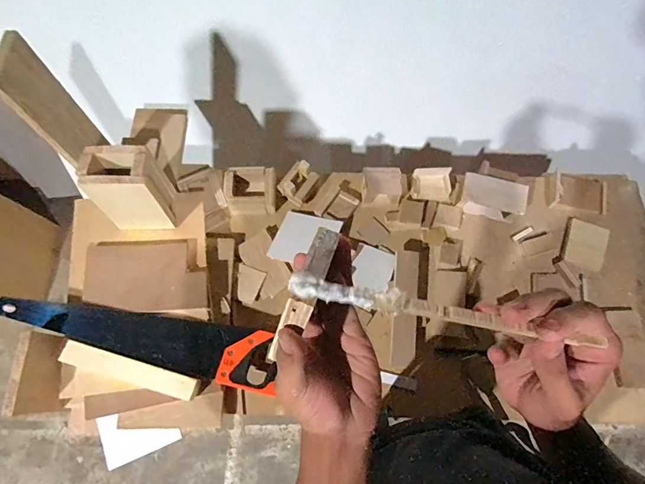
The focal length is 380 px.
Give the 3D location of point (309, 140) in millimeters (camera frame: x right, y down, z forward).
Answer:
(-39, -310, 1197)

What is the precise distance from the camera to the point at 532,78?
3.733 ft

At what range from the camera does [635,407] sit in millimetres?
694

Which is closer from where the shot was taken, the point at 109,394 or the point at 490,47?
the point at 109,394

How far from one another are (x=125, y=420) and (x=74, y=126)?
0.540m

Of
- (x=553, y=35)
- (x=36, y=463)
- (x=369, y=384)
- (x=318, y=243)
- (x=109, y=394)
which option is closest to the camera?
(x=318, y=243)

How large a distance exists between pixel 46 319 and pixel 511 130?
1.291m

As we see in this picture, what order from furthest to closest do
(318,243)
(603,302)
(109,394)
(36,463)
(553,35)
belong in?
1. (36,463)
2. (553,35)
3. (603,302)
4. (109,394)
5. (318,243)

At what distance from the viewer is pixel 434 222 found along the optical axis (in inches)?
32.51

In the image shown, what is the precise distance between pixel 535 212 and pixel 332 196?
44.8 centimetres

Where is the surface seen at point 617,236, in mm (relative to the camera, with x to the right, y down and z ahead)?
(633, -10, 798)

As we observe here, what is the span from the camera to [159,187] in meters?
0.705

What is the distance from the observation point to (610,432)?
1346 mm

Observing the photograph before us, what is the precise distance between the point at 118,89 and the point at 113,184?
62.4cm

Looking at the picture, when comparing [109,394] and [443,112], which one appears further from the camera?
[443,112]

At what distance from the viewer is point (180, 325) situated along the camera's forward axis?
703 millimetres

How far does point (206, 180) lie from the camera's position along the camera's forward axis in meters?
0.848

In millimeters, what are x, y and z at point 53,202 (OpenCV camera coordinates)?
(-1192, -168, 1720)

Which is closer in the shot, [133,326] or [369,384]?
[369,384]

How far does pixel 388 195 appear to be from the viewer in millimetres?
811

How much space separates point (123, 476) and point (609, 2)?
7.027 feet

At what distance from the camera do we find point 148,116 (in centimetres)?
92.5

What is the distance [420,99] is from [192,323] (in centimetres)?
91.7
